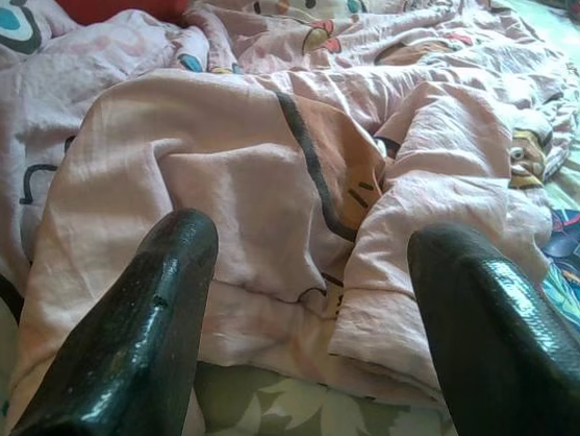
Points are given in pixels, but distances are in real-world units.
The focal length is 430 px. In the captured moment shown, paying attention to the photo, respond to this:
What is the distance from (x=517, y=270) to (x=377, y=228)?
21.2 cm

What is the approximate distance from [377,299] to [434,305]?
17.6 cm

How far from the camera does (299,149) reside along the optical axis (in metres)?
0.27

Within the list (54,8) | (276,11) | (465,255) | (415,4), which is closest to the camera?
(465,255)

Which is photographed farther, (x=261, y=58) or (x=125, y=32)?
(x=261, y=58)

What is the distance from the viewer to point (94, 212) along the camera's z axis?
22.8cm

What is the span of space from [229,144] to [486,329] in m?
0.22

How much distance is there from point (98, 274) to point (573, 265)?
383 millimetres

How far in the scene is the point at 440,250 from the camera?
3.42 inches

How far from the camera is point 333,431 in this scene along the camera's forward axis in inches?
11.22

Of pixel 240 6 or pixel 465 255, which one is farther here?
pixel 240 6

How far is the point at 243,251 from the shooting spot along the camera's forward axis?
10.21 inches

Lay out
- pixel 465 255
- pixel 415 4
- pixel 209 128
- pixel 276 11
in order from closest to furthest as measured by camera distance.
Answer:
pixel 465 255 → pixel 209 128 → pixel 276 11 → pixel 415 4

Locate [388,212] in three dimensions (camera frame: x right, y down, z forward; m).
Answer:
(0.067, -0.004, 0.288)

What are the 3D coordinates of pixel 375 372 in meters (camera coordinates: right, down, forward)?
(0.052, 0.095, 0.258)

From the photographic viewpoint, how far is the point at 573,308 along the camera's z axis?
1.089 ft

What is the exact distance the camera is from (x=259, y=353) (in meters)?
0.28

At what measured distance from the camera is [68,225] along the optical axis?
0.731ft

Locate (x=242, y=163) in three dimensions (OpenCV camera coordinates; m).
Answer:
(-0.030, -0.034, 0.260)

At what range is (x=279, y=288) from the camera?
0.28m

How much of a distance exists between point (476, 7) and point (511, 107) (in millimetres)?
719

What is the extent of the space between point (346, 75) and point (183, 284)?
41.5cm

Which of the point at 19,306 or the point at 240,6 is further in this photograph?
the point at 240,6
